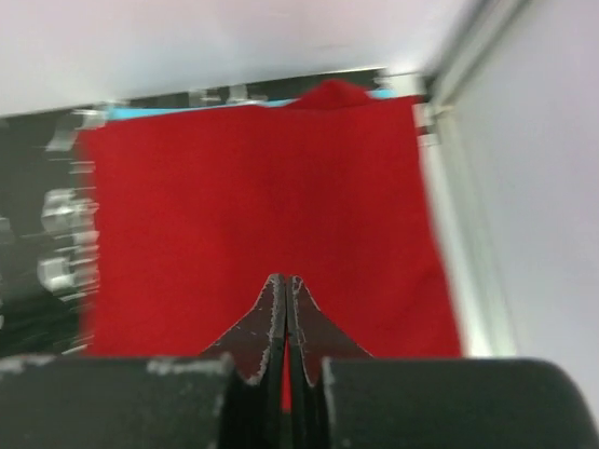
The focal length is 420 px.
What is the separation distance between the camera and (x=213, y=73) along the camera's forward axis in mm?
331

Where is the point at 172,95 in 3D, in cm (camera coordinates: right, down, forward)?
(-10.4, -10.5, 34.4)

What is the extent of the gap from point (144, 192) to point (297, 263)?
12.2 cm

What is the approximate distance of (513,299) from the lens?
317mm

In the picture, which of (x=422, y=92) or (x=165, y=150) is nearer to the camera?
(x=165, y=150)

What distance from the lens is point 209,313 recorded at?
282mm

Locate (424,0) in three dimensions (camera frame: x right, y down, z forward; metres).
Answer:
(0.086, -0.154, 0.293)

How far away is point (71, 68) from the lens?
11.75 inches

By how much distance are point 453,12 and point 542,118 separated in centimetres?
10.5

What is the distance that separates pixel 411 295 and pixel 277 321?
7.63 inches

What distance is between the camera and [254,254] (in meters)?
0.290

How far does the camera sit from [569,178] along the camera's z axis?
253mm

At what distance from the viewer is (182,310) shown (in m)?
0.282

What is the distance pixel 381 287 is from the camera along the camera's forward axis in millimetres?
279

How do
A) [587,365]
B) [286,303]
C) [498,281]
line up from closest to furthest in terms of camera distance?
[286,303] → [587,365] → [498,281]

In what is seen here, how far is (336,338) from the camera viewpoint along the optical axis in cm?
9.1

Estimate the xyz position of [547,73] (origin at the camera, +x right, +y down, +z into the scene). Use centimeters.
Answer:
(15.1, -9.1, 25.9)

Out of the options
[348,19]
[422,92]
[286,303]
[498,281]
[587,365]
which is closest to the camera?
[286,303]

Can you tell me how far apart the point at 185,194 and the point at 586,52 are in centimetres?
25.7

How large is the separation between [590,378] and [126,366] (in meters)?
0.301

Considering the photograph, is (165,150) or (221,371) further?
(165,150)

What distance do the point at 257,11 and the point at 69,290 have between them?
0.778 feet
